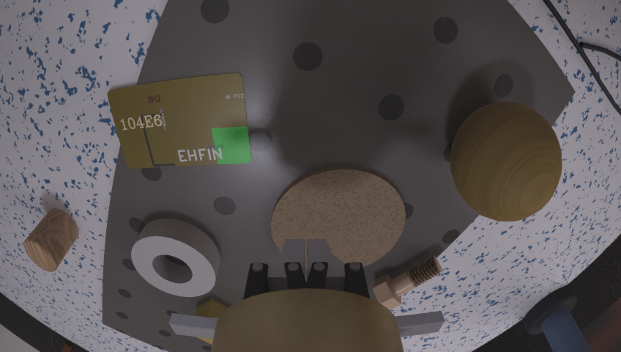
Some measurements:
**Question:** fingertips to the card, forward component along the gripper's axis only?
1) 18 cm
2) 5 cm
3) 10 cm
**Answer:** 2

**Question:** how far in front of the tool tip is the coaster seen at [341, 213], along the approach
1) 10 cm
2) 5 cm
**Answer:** 2

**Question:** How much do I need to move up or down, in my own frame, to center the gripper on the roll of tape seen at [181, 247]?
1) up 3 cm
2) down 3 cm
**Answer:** 2

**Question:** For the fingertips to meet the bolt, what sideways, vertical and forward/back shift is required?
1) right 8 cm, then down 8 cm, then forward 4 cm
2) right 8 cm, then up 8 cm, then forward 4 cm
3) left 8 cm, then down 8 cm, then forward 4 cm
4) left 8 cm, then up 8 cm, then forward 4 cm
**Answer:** 1

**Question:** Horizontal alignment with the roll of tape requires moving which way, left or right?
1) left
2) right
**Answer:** 1

